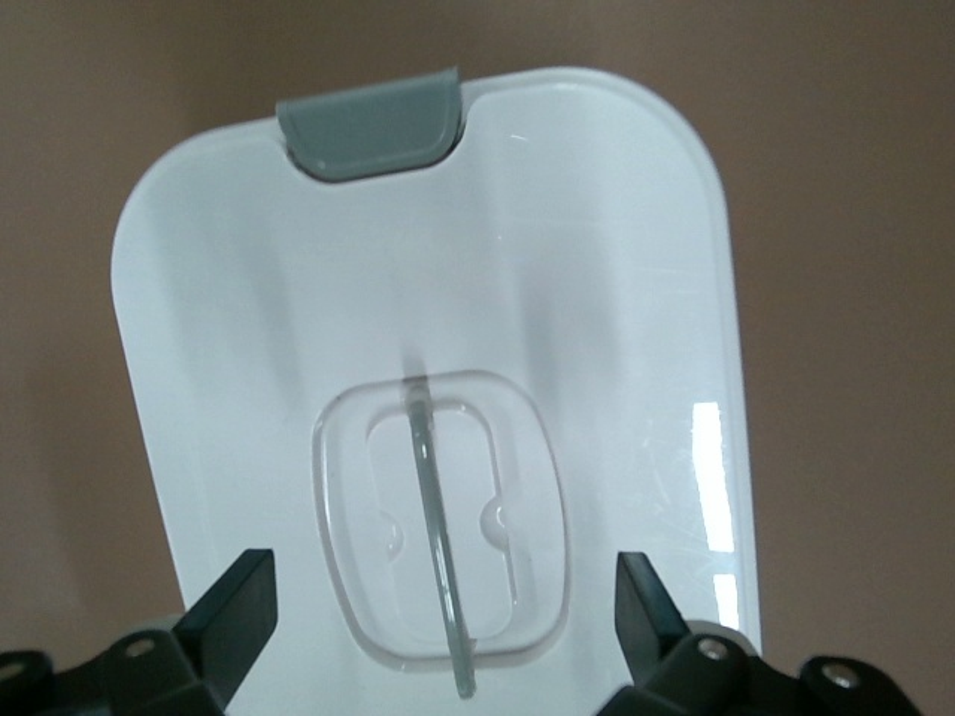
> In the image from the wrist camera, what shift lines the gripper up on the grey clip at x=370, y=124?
left by 2.7 centimeters / up by 14.0 centimeters
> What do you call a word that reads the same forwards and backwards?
A palindrome
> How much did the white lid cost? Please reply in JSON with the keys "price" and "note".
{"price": null, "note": "The photo doesn't show what the lid cost, so I can't tell."}
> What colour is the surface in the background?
Brown
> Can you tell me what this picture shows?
Two black gripper fingers reach in over a white plastic lid with a grey-green clip on its edge and a thin bar across a clear recessed panel, against a brown background.
